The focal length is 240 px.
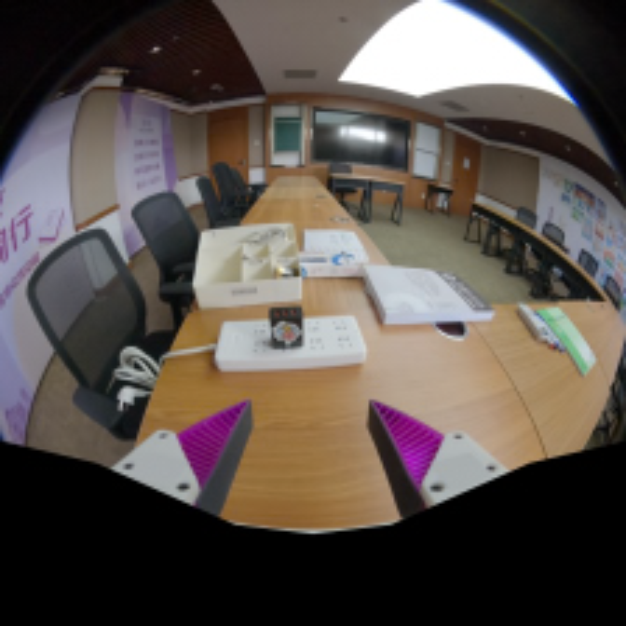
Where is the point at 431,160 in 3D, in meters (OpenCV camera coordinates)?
(2.953, -3.778, 4.682)

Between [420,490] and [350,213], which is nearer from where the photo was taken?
[420,490]

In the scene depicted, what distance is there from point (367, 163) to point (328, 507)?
19.150ft

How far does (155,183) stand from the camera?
278.9cm

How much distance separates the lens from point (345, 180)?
329.4cm

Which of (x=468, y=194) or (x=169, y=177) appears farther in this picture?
(x=468, y=194)

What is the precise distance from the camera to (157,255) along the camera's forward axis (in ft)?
3.18

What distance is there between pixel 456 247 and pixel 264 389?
150.24 inches

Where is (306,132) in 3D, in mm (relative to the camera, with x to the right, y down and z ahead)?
(-157, -3813, 4163)

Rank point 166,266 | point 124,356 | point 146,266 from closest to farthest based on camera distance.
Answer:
1. point 124,356
2. point 166,266
3. point 146,266

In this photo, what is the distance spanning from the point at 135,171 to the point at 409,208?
5.74 m

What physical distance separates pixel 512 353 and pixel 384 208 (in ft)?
17.12

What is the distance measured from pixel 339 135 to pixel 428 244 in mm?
3256

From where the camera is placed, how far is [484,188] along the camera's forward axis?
4948 mm

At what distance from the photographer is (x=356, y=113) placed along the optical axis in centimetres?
391.5

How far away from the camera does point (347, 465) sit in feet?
0.76

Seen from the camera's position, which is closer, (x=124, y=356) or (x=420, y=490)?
(x=420, y=490)

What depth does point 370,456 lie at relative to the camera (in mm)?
238

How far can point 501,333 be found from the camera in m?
0.41

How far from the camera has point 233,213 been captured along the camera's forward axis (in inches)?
77.36

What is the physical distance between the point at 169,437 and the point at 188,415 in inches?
8.53

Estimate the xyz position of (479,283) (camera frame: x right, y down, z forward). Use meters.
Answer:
(1.850, -0.317, 2.256)

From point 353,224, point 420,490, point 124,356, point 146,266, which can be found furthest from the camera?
point 146,266
